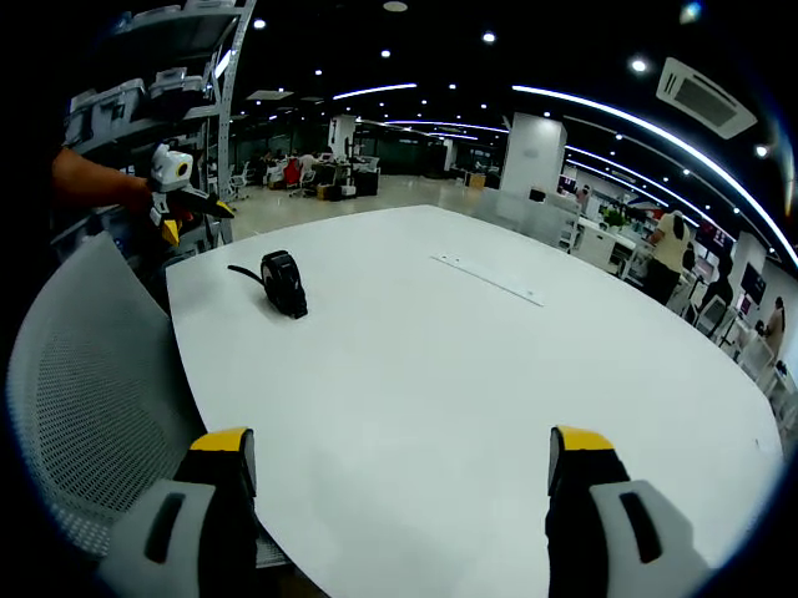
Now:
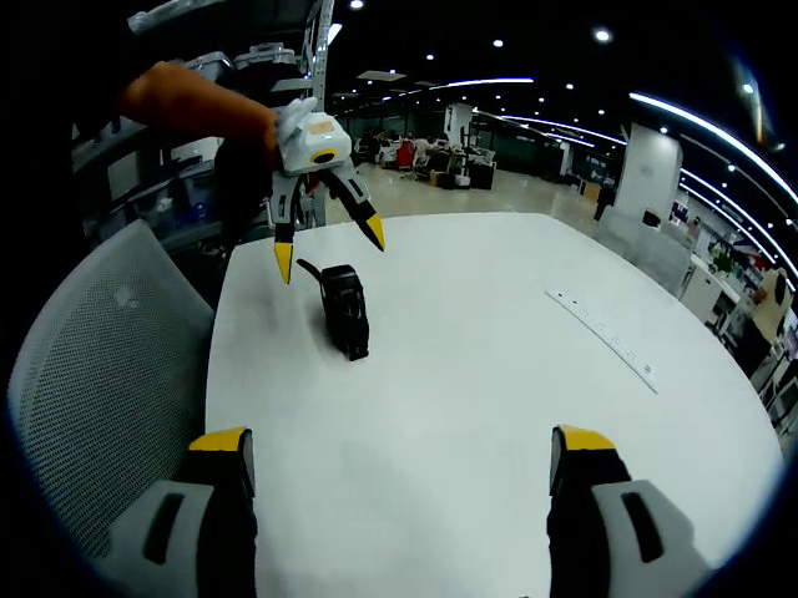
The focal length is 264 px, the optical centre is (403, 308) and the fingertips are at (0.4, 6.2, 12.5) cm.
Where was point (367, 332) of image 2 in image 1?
[304, 295]
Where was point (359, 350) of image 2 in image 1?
[300, 310]
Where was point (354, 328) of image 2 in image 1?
[294, 295]
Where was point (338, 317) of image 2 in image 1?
[279, 290]
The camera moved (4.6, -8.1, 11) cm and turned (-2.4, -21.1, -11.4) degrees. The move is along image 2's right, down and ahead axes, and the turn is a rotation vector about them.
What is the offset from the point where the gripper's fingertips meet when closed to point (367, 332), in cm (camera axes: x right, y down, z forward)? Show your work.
Same point in image 1: (304, 295)
Lens distortion: small
Without the rotation = (304, 295) rotated by (2.4, 21.1, 11.4) degrees = (410, 276)
Parallax in y = 276 − 332 = -56 px
Pixels from centre = 276 − 308 = -32 px
Depth = (focal length × move down − pixels from centre × move ahead) ÷ parallax = (264 × (-8.1) − (-32) × 11) ÷ (-56) = (-2138.4 − (-352)) ÷ (-56) = -1786.4 ÷ (-56) = 31.9 cm
Right of the camera = (x − centre x) × depth ÷ focal length = (367 − 403) × 31.9 ÷ 264 = -4.3 cm
Down from the camera = (y − centre y) × depth ÷ focal length = (332 − 308) × 31.9 ÷ 264 = 2.9 cm
From the fingertips = (right, down, depth) − fingertips = (-4.3, 2.9, 31.9) − (0.4, 6.2, 12.5) = (-4.7, -3.3, 19.4) cm
Between the fingers? no
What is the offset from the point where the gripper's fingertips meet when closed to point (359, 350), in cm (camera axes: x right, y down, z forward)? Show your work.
Same point in image 1: (300, 310)
Lens distortion: small
Without the rotation = (300, 310) rotated by (2.4, 21.1, 11.4) degrees = (404, 289)
Parallax in y = 289 − 350 = -61 px
Pixels from centre = 289 − 308 = -19 px
Depth = (focal length × move down − pixels from centre × move ahead) ÷ parallax = (264 × (-8.1) − (-19) × 11) ÷ (-61) = (-2138.4 − (-209)) ÷ (-61) = -1929.4 ÷ (-61) = 31.6 cm
Right of the camera ≈ -5.4 cm
Down from the camera ≈ 5.2 cm
From the fingertips = (right, down, depth) − fingertips = (-5.4, 5.2, 31.6) − (0.4, 6.2, 12.5) = (-5.8, -1.0, 19.1) cm
Between the fingers? no
